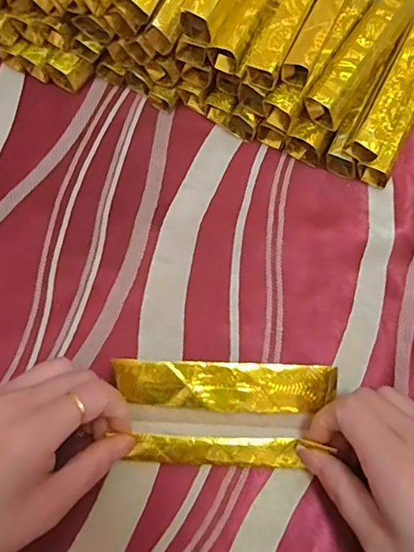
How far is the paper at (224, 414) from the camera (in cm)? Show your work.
Opposite edges: (114, 383), (337, 392)
True span: about 12.9 cm
Span in the image = sqrt((337 - 114)^2 + (392 - 383)^2) = 223 px
Focal length: about 490 px
Depth = focal length * true span / span in the image = 490 * 12.9 / 223 = 28.3 cm
